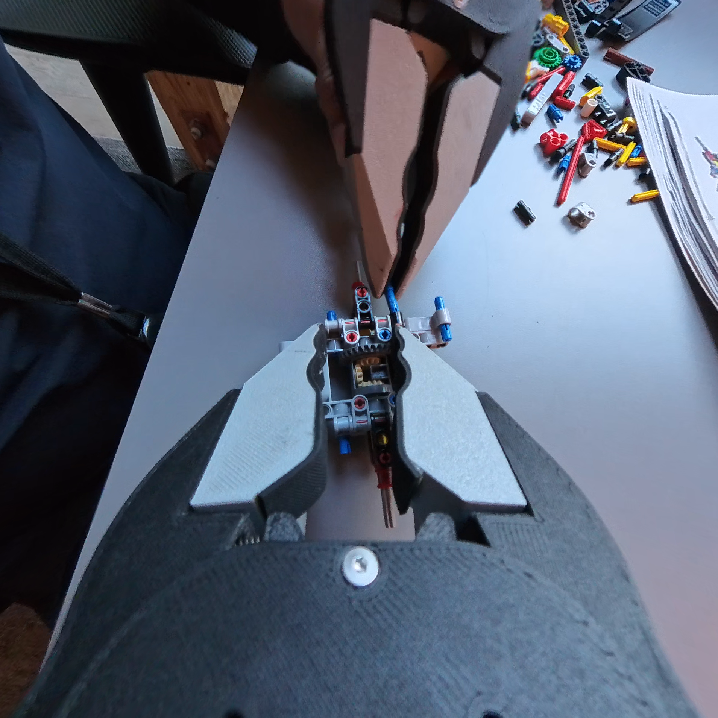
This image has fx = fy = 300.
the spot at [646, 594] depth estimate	5.6 in
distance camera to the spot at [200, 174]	13.2 in
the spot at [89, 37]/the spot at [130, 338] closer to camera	the spot at [130, 338]
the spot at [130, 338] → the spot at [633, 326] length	12.0 in
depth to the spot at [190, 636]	1.7 in
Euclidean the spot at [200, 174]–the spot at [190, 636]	16.1 in
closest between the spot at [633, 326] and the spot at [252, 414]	the spot at [252, 414]
